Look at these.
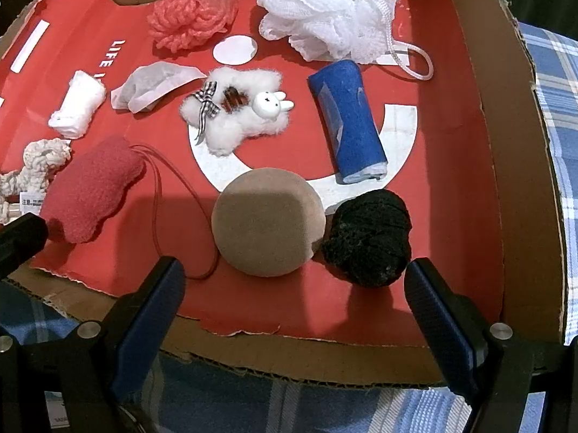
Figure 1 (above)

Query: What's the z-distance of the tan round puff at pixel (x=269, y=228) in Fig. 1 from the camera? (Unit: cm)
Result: 15.2 cm.
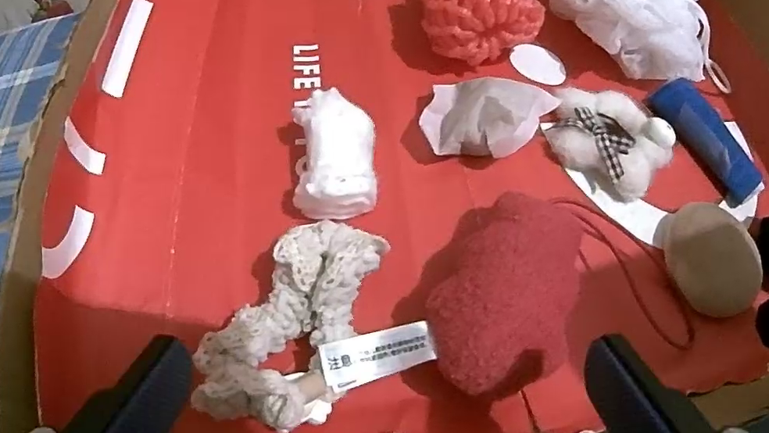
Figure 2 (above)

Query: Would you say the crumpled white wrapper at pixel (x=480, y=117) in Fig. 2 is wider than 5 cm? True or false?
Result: False.
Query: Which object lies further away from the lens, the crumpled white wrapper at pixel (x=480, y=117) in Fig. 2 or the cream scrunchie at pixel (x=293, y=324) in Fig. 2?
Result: The crumpled white wrapper.
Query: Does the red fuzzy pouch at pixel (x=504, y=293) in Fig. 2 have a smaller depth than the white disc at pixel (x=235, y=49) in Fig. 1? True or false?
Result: True.
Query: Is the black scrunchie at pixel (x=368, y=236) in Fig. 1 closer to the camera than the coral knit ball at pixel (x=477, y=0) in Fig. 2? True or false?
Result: True.
